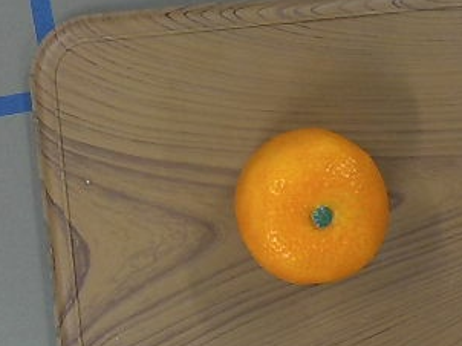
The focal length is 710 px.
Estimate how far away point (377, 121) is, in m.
0.359
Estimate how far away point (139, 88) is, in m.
0.354
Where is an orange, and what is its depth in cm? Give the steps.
Position in the image: (309, 195)
Edge pixels: (297, 131), (327, 282)
Apparent size = sqrt((327 - 297)**2 + (282 - 131)**2) = 154 px
Physical size ~ 6.8 cm
Depth = focal length * physical size / apparent size = 710 * 6.8 / 154 = 31.4 cm
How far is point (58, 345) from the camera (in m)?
0.358
